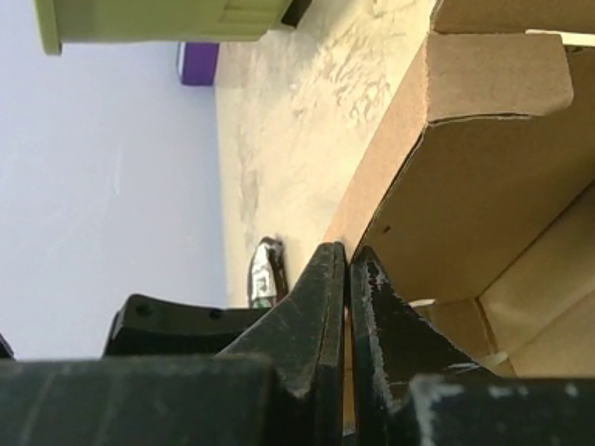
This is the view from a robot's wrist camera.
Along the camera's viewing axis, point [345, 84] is 35.5 cm out.
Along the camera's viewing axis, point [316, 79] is 40.4 cm out.
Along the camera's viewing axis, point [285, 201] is 48.4 cm out.
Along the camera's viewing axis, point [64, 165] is 72.4 cm out.
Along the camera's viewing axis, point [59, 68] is 73.9 cm out.
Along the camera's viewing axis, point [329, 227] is 15.6 cm out.
